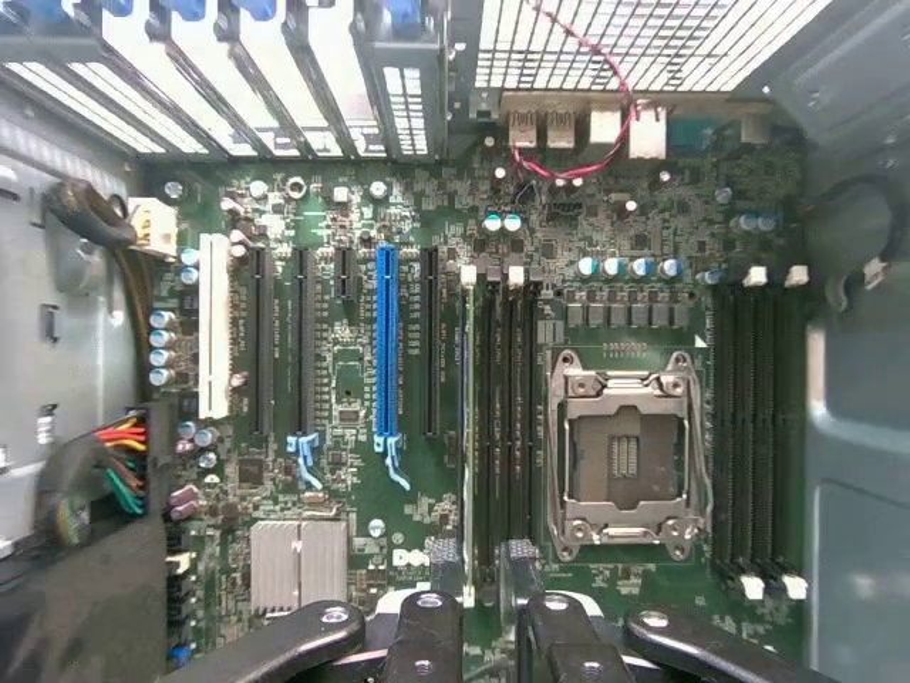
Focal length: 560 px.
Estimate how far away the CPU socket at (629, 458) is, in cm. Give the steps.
Physical size ~ 8.4 cm
Opposite edges: (629, 372), (629, 544)
Apparent size = 544 - 372 = 172 px
Distance = focal length * physical size / apparent size = 560 * 8.4 / 172 = 27.3 cm
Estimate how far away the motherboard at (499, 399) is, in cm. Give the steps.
Physical size ~ 30.6 cm
Opposite edges: (180, 404), (802, 395)
Apparent size = sqrt((802 - 180)**2 + (404 - 395)**2) = 622 px
Distance = focal length * physical size / apparent size = 560 * 30.6 / 622 = 27.5 cm
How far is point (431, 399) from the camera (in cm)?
27.0
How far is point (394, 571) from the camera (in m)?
0.274
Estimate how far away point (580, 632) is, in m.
0.096
